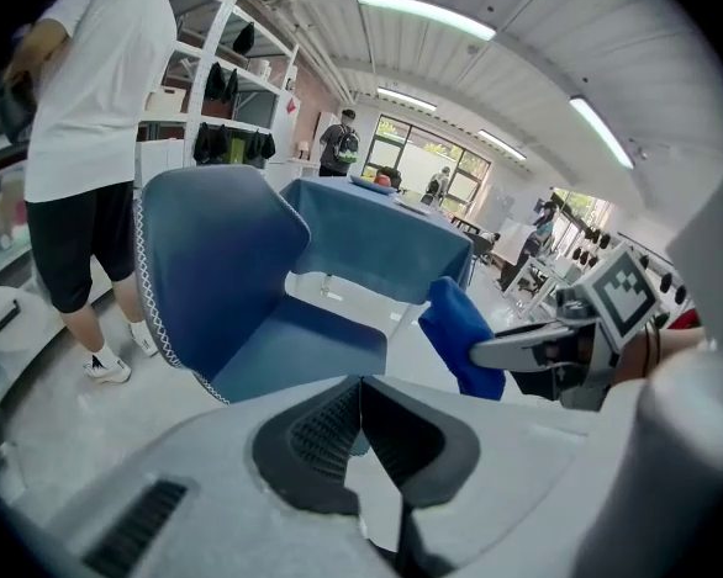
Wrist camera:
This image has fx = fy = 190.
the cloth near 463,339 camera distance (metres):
0.18
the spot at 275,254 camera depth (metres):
0.47
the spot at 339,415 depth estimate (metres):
0.08
